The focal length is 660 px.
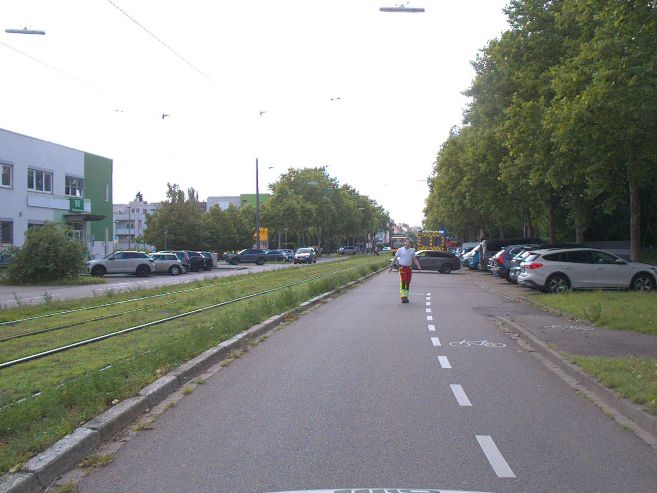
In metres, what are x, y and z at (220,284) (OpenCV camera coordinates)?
(-4.37, 1.46, 27.25)

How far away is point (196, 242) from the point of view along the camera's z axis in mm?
70127

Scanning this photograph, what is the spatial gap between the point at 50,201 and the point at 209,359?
158 feet

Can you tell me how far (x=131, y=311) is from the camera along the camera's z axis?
16592 mm

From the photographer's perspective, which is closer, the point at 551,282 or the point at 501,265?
the point at 551,282

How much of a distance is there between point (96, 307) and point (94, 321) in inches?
137

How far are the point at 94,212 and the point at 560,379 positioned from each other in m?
56.4

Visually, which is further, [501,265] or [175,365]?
[501,265]

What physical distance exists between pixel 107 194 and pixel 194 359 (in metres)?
56.8

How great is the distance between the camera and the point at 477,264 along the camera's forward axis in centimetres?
4629

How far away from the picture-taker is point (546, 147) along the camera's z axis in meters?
22.3

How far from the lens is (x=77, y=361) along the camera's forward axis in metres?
9.24

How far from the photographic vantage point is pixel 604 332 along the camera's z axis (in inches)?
428

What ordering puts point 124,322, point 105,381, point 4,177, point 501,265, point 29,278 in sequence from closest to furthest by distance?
point 105,381 → point 124,322 → point 501,265 → point 29,278 → point 4,177

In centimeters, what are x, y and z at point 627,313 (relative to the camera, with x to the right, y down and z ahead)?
(575, 122, 1260)

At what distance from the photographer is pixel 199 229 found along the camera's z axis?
7065 cm

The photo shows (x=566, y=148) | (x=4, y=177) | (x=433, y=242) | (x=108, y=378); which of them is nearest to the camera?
(x=108, y=378)

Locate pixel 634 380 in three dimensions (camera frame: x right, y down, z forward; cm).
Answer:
(315, 131, 673)

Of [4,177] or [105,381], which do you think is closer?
[105,381]

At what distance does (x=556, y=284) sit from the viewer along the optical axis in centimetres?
2125

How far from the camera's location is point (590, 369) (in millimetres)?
7553

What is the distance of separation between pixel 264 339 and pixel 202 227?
61092 mm

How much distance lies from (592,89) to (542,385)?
47.2 ft
